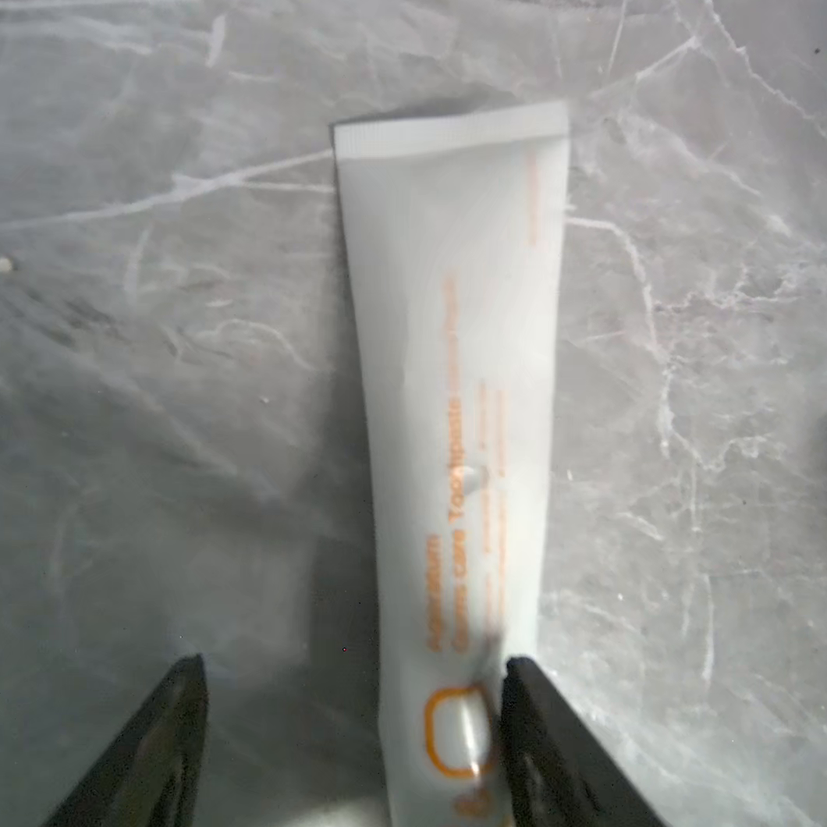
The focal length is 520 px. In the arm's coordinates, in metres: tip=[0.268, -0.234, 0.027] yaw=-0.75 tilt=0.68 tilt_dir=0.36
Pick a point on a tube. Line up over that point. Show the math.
Tube: pixel (451, 186)
Where the gripper would land: (341, 650)
Error right in the picture ~ 0.022 m
Error up in the picture ~ 0.095 m
Picture right, in the arm's axes = (cos(yaw), sin(yaw)) = (cos(-0.75), sin(-0.75)) = (0.732, -0.682)
Picture up, in the arm's axes = (-sin(yaw), cos(yaw)) = (0.682, 0.732)
Move = error right * picture right + error up * picture up = 0.022 * (0.732, -0.682) + 0.095 * (0.682, 0.732) = (0.081, 0.055) m
New position = tip + move = (0.268, -0.234) + (0.081, 0.055) = (0.349, -0.179) m
Length of the move = sqrt(0.081**2 + 0.055**2) = 0.098 m
Lined up already (within 0.02 m)? 0.098 >= 0.02, so no
